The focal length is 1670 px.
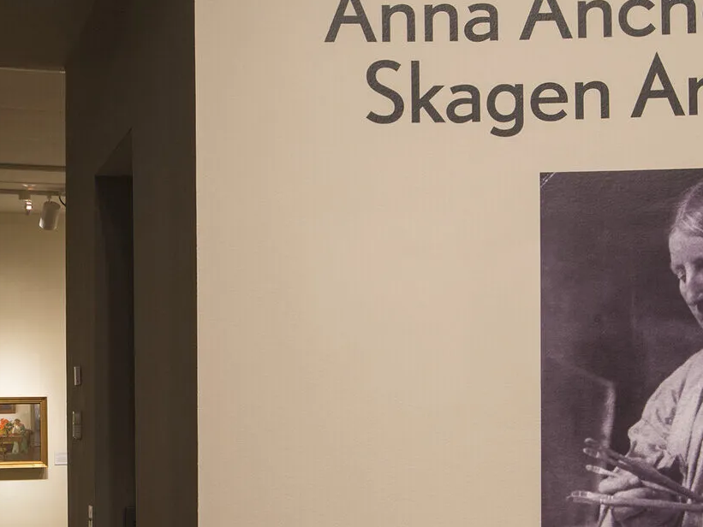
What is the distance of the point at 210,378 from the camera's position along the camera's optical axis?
3.67m

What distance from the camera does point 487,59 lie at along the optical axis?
12.2 feet

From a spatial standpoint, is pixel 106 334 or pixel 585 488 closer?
pixel 585 488

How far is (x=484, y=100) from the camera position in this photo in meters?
3.72

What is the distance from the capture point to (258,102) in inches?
146

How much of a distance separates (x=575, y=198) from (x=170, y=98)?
1.11 meters

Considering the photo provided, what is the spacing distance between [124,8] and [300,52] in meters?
1.69

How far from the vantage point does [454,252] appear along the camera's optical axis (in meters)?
3.70

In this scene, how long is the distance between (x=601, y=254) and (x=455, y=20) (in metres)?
0.60

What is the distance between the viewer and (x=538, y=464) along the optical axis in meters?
3.68

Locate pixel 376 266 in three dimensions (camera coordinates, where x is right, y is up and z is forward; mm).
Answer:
(52, -7, 3690)

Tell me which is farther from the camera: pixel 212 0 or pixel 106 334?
pixel 106 334

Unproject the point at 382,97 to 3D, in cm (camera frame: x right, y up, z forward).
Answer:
(7, 36, 371)

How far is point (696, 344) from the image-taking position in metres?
3.66

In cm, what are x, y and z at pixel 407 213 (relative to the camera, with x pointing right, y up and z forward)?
(12, 11, 369)

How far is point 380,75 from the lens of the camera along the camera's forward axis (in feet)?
12.2

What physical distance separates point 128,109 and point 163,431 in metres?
1.32

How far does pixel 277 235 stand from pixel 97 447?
9.37 ft

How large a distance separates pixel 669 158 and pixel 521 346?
0.52m

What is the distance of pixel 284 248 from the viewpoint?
3.68 m

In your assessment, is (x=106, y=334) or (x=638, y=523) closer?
(x=638, y=523)
